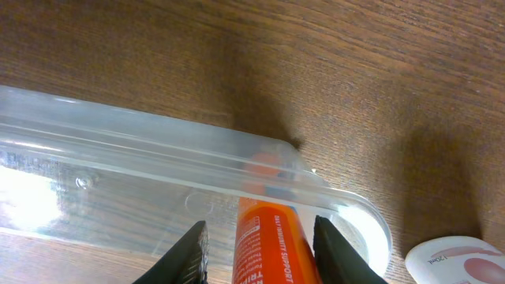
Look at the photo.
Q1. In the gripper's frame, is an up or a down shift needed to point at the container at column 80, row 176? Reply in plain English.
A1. To aim directly at the container at column 80, row 176, the end effector must shift, in its own frame, down.

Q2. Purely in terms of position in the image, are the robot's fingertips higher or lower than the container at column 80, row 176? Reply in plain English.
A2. The robot's fingertips are lower in the image.

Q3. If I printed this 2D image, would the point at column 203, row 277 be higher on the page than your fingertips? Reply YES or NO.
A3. NO.

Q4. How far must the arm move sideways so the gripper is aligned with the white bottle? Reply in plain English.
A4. The left-right offset of the white bottle with respect to the end effector is 14 cm right.

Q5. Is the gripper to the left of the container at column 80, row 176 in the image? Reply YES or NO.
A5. NO

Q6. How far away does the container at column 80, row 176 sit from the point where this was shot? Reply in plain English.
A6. The picture puts the container at column 80, row 176 at a depth of 18 cm.

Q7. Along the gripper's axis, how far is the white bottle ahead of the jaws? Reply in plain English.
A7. Moving straight along its axis, the tool tip reaches the level of the white bottle after 5 cm.

